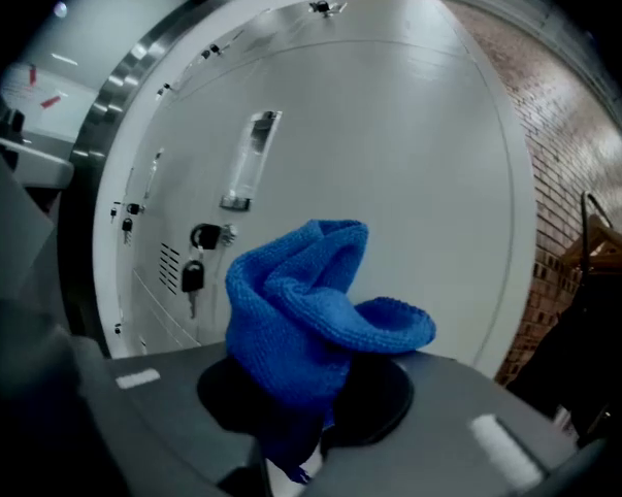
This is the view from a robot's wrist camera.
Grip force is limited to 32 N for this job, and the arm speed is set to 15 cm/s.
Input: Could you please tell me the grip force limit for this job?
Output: 32 N
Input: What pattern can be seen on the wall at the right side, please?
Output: The wall has a pattern of rectangular bricks separated by mortar lines.
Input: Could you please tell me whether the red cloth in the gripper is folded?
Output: The cloth is blue, and it's folded.
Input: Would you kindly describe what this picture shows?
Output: A gripper holds a bunched-up piece of fabric in front of pale lockers with keys in their locks, with a wall and some dark hanging items to the right.
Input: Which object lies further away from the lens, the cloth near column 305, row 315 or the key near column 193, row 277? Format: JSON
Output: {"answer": "key"}
